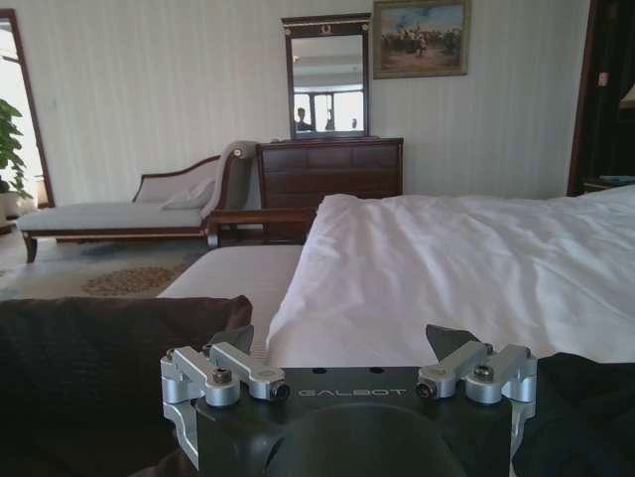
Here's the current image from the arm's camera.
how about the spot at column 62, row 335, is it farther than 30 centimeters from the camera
yes
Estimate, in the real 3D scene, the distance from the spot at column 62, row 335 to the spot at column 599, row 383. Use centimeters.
about 62.9 centimeters
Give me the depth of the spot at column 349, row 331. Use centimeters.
about 47.6 centimeters
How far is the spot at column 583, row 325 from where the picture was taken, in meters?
about 0.510 meters
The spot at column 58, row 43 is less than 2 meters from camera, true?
no
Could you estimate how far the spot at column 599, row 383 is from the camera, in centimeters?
about 37.2 centimeters
